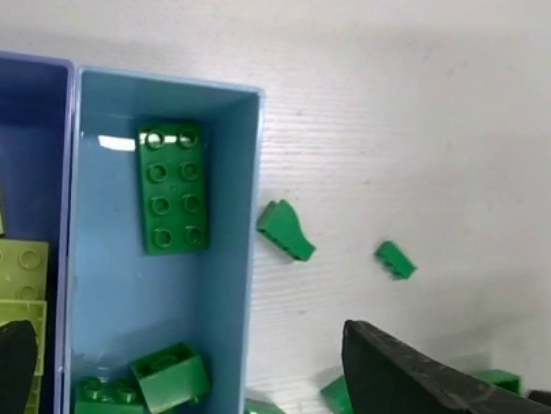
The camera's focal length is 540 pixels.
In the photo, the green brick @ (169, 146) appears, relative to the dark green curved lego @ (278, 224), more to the left.
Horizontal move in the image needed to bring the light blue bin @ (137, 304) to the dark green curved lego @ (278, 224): right.
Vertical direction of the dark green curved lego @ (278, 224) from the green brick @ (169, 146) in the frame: down
